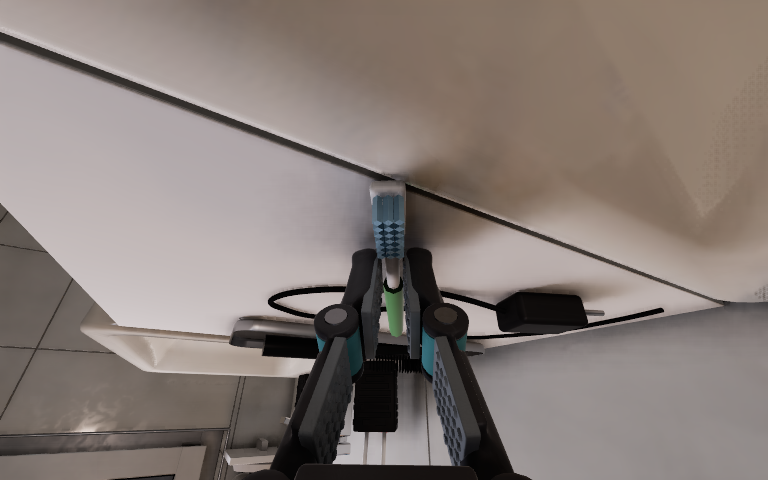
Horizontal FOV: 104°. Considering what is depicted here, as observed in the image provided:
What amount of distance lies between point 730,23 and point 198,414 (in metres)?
1.370

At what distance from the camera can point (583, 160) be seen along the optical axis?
0.100 meters

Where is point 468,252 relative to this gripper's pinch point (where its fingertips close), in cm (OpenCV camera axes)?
(3.9, -1.5, 1.9)

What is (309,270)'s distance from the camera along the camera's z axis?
0.175 meters

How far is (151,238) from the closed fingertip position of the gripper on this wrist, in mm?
115

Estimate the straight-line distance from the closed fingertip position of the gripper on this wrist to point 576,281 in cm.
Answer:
12.9

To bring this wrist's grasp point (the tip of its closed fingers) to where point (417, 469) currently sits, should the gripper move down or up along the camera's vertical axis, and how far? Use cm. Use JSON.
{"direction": "down", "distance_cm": 1.9}

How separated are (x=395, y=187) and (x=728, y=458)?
1.057 ft

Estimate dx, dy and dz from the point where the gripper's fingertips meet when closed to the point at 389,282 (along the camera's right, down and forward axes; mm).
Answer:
(-1, 1, 24)

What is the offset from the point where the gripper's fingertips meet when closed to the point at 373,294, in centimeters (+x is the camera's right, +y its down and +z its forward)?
(-0.8, -0.1, -2.2)

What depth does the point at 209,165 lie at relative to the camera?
0.320 ft

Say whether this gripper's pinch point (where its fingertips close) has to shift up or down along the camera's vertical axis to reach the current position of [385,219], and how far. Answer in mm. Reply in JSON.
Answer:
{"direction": "up", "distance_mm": 28}

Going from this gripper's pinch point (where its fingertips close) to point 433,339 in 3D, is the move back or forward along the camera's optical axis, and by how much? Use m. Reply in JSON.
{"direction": "back", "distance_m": 0.039}

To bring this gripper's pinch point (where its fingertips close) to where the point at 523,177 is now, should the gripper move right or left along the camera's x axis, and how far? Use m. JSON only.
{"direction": "right", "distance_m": 0.041}

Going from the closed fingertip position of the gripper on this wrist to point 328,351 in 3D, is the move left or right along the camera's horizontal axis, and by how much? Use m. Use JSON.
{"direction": "left", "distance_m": 0.020}

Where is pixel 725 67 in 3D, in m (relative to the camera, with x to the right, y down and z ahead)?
(0.132, -0.067, 0.117)

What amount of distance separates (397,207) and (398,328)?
0.509 feet

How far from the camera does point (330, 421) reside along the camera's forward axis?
81 mm

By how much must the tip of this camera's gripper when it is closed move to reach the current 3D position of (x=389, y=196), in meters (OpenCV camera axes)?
(-0.002, -0.036, -0.035)

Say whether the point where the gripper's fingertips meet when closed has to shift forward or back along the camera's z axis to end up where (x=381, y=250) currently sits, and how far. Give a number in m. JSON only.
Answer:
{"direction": "back", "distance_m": 0.023}
